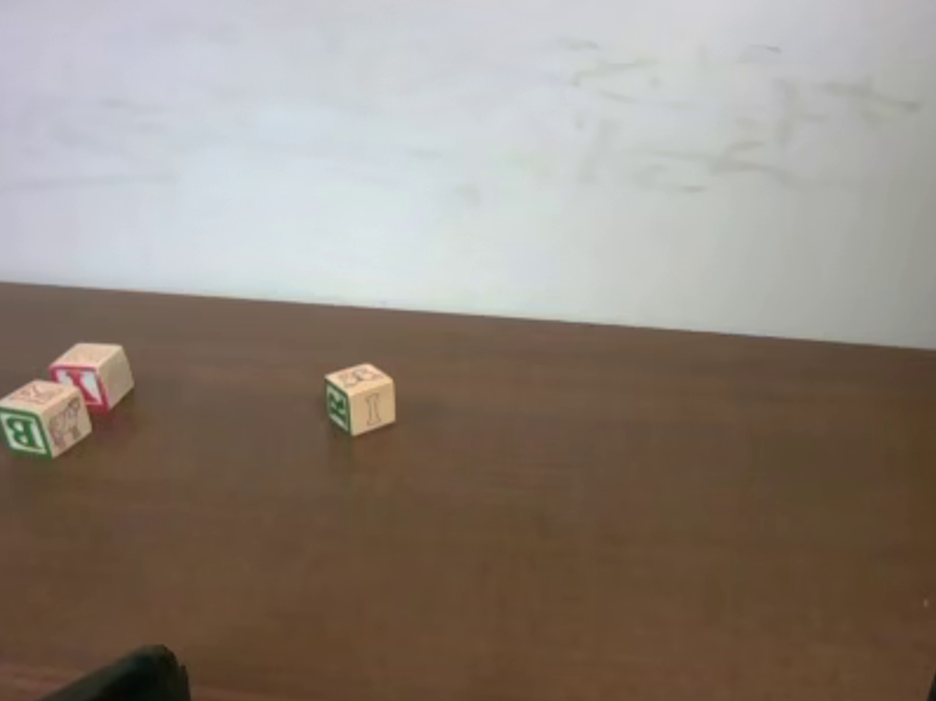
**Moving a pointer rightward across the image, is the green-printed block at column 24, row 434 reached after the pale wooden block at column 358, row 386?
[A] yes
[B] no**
[B] no

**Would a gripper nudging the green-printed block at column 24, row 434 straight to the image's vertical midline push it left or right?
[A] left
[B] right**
[B] right

